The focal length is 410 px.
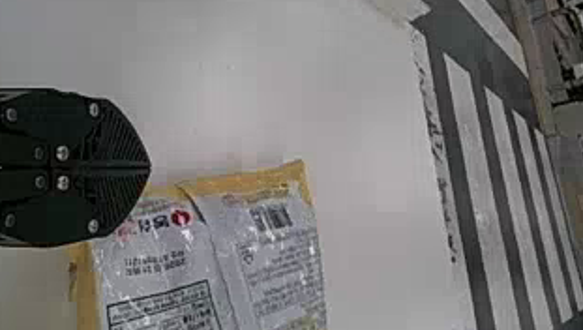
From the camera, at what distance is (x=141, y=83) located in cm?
27.3

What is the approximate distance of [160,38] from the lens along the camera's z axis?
29.3 centimetres

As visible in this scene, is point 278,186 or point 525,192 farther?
point 525,192

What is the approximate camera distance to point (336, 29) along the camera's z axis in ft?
1.593

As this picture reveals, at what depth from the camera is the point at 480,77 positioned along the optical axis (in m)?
3.893

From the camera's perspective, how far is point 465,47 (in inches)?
148.20

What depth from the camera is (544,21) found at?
255.68 inches

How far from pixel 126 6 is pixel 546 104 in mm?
6558

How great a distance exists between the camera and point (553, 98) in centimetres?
595.6

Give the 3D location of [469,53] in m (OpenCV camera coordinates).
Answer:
(1.634, -1.029, 3.828)

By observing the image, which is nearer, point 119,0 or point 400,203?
point 119,0

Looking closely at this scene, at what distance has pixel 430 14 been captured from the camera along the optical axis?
3.206 metres

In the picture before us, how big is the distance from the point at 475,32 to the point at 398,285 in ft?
14.312

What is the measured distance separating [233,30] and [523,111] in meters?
5.545

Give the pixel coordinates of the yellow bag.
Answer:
(270, 270)

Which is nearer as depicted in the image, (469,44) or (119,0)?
(119,0)

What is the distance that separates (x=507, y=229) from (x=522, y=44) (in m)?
3.785

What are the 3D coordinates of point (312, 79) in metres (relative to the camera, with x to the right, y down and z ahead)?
(0.020, -0.088, 0.424)
